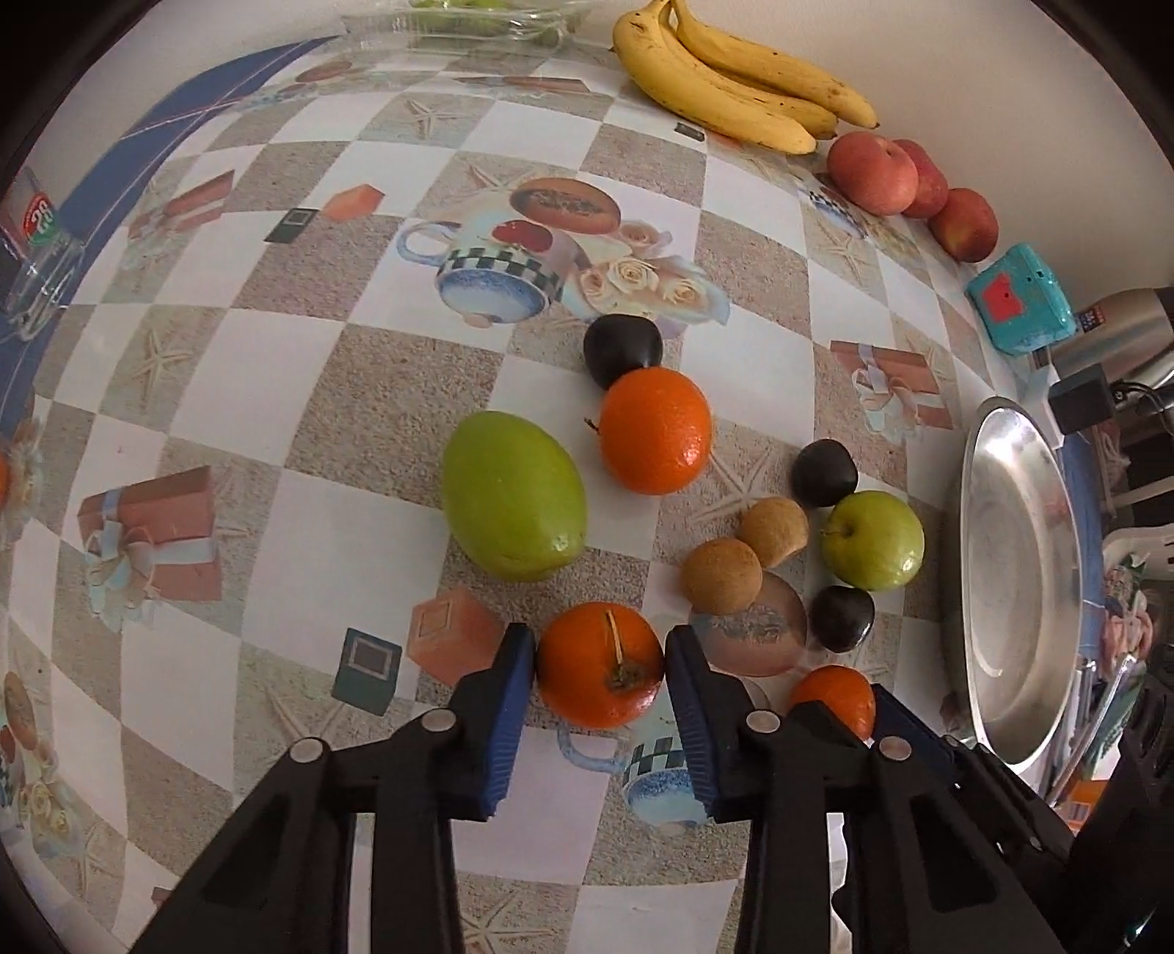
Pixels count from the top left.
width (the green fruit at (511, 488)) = 39 millimeters
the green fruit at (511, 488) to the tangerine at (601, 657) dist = 49 millimeters
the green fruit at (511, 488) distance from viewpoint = 112 millimeters
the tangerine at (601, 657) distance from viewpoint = 111 millimeters
